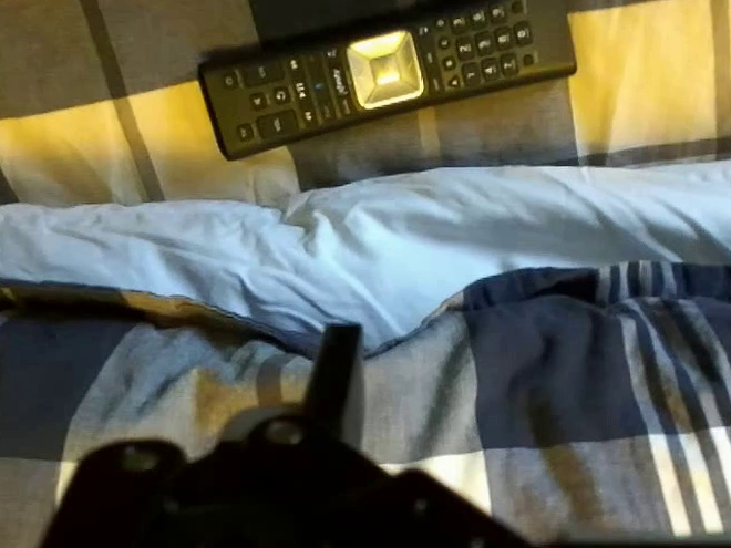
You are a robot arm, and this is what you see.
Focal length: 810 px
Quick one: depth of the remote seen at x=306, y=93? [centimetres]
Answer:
41.3
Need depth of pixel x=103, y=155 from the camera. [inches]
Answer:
17.6
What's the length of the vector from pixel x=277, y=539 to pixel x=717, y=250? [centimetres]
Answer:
33.1
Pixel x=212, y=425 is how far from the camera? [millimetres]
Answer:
294
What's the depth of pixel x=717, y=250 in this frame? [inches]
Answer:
15.3
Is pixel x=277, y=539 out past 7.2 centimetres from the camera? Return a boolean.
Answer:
True
